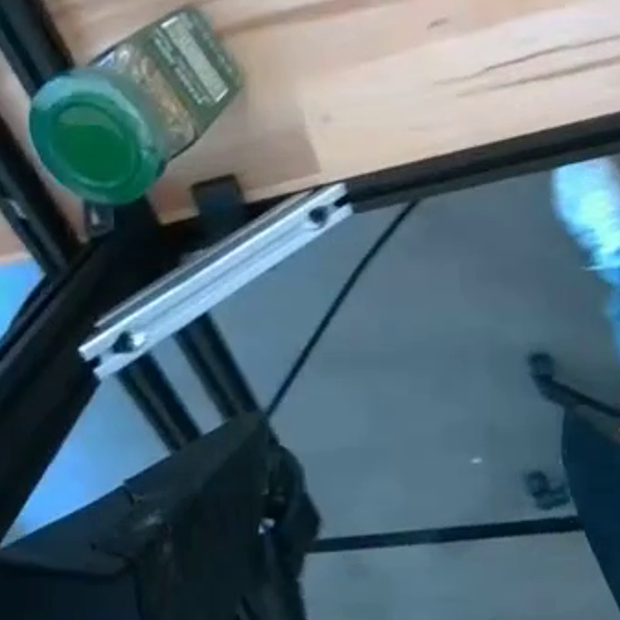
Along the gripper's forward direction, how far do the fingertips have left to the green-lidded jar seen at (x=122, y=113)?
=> 5.0 in
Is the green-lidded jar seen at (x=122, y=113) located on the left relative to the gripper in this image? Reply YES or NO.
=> YES
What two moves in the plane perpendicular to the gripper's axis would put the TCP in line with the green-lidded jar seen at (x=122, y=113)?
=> left by 3.6 in / up by 2.2 in
